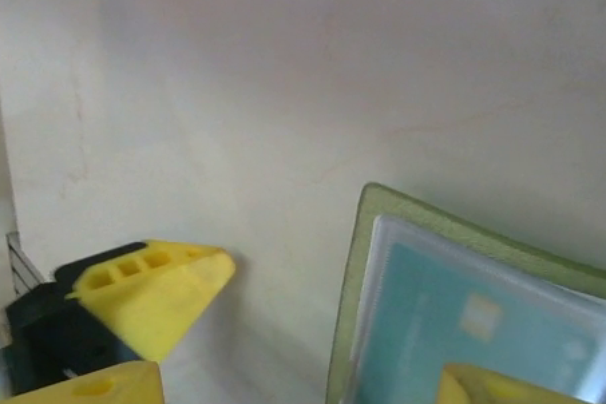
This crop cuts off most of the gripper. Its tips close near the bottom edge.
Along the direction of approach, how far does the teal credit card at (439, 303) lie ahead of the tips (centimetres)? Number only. 4.1
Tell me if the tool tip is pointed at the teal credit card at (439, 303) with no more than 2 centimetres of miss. No
